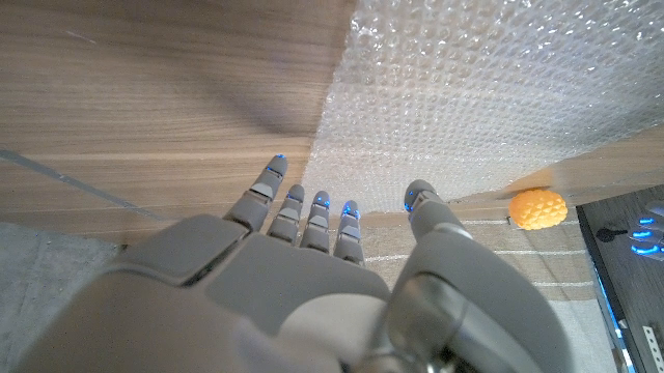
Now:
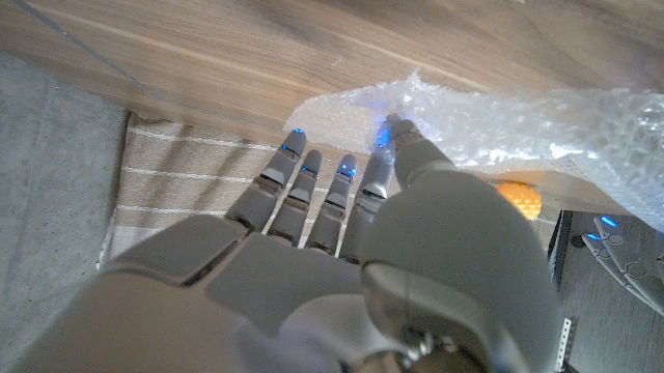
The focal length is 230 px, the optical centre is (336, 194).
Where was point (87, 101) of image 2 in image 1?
[81, 246]
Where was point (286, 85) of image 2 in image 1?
[288, 158]
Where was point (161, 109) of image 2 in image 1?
[158, 231]
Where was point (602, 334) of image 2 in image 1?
out of view
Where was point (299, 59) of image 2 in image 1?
[300, 125]
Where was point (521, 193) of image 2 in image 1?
[540, 197]
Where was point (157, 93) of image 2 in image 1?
[154, 214]
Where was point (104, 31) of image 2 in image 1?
[102, 161]
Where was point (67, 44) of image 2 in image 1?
[64, 188]
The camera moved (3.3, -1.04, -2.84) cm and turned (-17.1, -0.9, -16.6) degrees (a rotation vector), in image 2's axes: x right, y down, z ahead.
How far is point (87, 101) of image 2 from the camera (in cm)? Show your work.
Match in image 1: (81, 246)
Lens distortion: small
Without the rotation = (81, 246) rotated by (17.1, 0.9, 16.6) degrees = (88, 102)
Shift in x = 88 - 87 = 1 px, too small to triangulate
Estimated depth ≈ 57.4 cm
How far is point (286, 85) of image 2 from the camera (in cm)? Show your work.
Match in image 1: (288, 158)
Lens distortion: small, but non-square pixels can throw off triangulation
Estimated depth ≈ 28.9 cm
